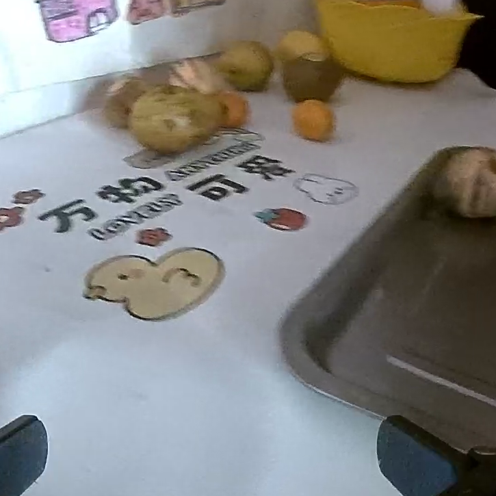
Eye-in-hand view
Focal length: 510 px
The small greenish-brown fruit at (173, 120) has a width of 0.065 meters.
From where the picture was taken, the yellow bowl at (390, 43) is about 0.487 meters away.
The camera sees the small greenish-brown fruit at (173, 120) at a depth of 0.351 meters.
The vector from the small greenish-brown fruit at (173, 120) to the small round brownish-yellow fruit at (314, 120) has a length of 0.118 meters.
